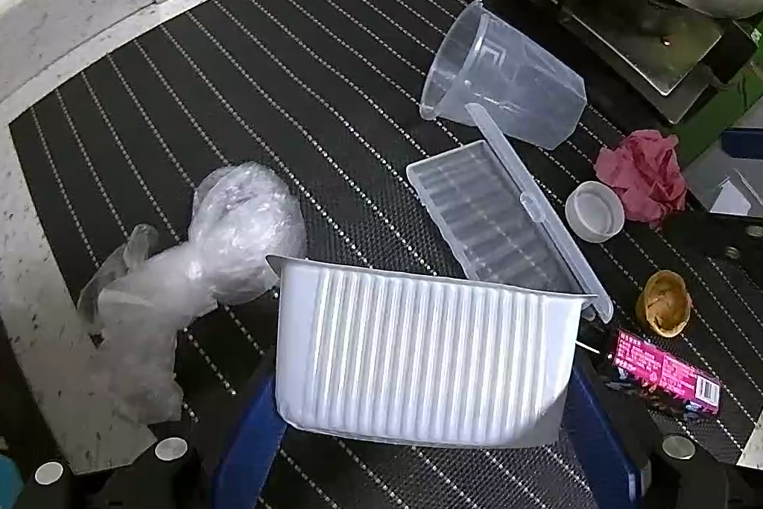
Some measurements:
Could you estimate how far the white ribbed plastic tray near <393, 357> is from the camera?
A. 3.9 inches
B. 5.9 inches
A.
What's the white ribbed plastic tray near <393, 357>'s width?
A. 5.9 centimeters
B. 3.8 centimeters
B.
